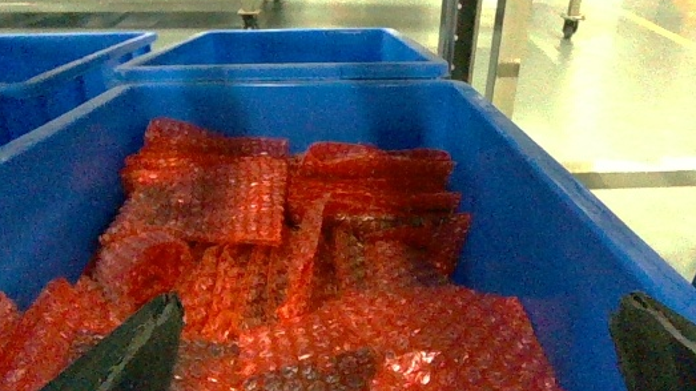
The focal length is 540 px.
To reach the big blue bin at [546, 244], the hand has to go right.
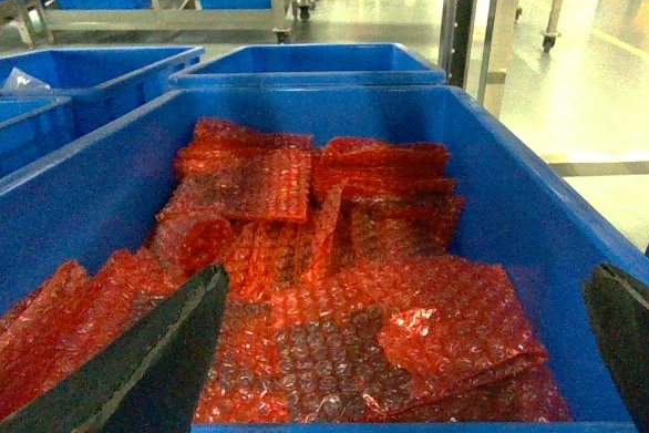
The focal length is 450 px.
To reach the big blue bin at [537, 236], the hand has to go right.
